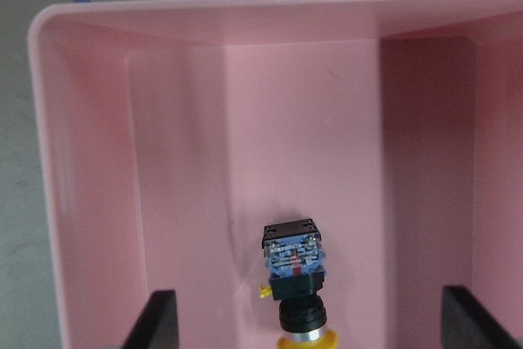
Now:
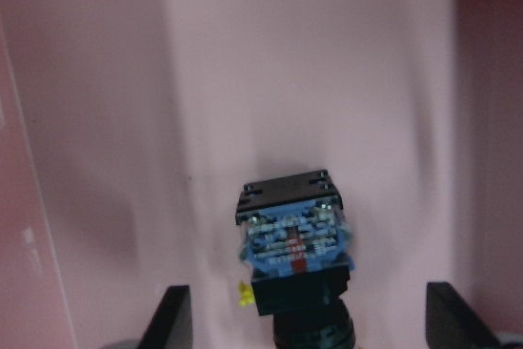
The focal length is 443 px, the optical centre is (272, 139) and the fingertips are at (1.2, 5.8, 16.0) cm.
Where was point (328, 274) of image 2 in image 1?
[312, 276]
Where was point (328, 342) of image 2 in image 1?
[311, 317]
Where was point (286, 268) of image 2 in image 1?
[289, 272]
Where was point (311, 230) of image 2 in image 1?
[304, 251]
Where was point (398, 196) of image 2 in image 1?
[352, 235]
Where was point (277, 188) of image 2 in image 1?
[284, 228]
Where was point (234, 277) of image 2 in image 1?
[255, 282]
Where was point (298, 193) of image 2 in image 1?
[297, 230]
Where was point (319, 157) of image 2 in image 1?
[308, 212]
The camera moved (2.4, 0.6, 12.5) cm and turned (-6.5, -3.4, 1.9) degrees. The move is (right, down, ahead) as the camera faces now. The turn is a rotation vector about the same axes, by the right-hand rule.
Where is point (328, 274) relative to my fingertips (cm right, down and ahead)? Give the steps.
In image 1: (312, 276)
Lens distortion: small
With the camera's turn undone = (312, 276) rotated by (6.5, 3.4, -1.9) degrees = (341, 222)
Parallax in y = 222 - 274 = -52 px
Pixels from centre = 222 - 139 = 83 px
Depth = (focal length * move down - pixels from centre * move ahead) / parallax = (443 * 0.6 - 83 * 12.5) / (-52) = (265.8 - 1037.5) / (-52) = -771.7 / (-52) = 14.8 cm
Right of the camera = (x - centre x) * depth / focal length = (328 - 272) * 14.8 / 443 = 1.9 cm
Down from the camera = (y - centre y) * depth / focal length = (274 - 139) * 14.8 / 443 = 4.5 cm
From the fingertips = (right, down, depth) - fingertips = (1.9, 4.5, 14.8) - (1.2, 5.8, 16.0) = (0.7, -1.3, -1.2) cm
Would closing now pinch that exact spot? maybe
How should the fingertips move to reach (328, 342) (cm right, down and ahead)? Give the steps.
In image 1: (311, 317)
Lens distortion: small
With the camera's turn undone = (311, 317) rotated by (6.5, 3.4, -1.9) degrees = (341, 260)
Parallax in y = 260 - 342 = -82 px
Pixels from centre = 260 - 139 = 121 px
Depth = (focal length * move down - pixels from centre * move ahead) / parallax = (443 * 0.6 - 121 * 12.5) / (-82) = (265.8 - 1512.5) / (-82) = -1246.7 / (-82) = 15.2 cm
Right of the camera = (x - centre x) * depth / focal length = (328 - 272) * 15.2 / 443 = 1.9 cm
Down from the camera = (y - centre y) * depth / focal length = (342 - 139) * 15.2 / 443 = 7.0 cm
From the fingertips = (right, down, depth) - fingertips = (1.9, 7.0, 15.2) - (1.2, 5.8, 16.0) = (0.7, 1.2, -0.8) cm
Would closing now pinch that exact spot? maybe
